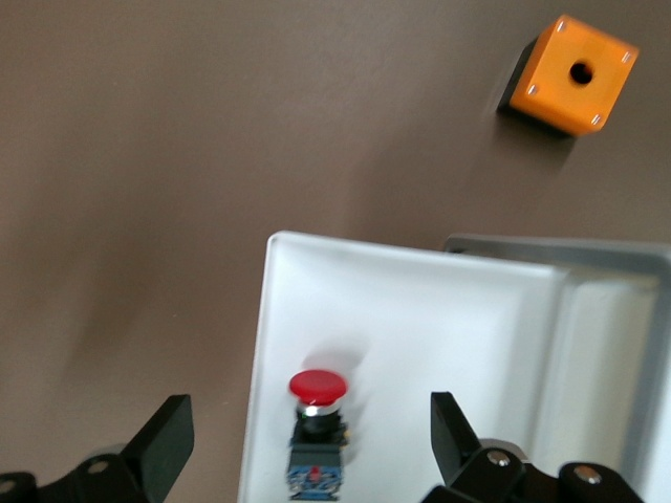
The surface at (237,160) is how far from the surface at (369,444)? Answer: I get 11.5 inches.
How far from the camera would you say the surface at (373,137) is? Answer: 16.3 inches.
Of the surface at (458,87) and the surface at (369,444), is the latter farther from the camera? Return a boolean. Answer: false
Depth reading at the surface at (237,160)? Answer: The camera is 16.3 inches from the surface at (237,160).
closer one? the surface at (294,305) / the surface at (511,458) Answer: The surface at (511,458) is nearer.
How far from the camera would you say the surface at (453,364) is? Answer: It's 11.1 inches away.
